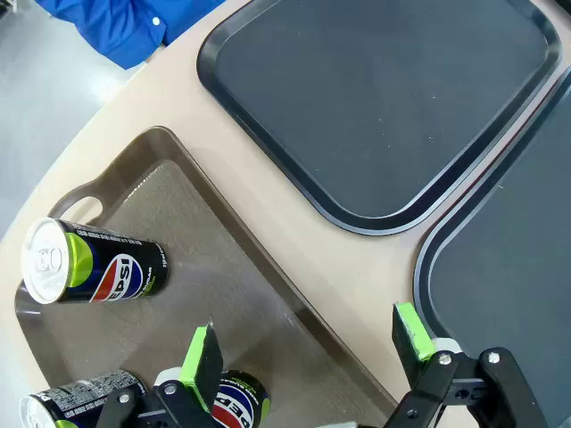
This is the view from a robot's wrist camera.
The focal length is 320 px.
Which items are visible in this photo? Pepsi cans, a brown tray, dark trays, a table, a gripper and blue clothing
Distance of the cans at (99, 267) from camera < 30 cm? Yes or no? Yes
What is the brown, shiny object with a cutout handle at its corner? A serving tray
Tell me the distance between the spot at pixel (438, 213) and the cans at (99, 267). Roughly 24.1 cm
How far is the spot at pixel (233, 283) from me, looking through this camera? Roughly 25.0 cm
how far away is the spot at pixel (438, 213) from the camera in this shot Roughly 23.3 cm
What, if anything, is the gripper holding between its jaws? Nothing; the jaws are open
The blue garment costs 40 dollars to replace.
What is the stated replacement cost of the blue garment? 40 dollars
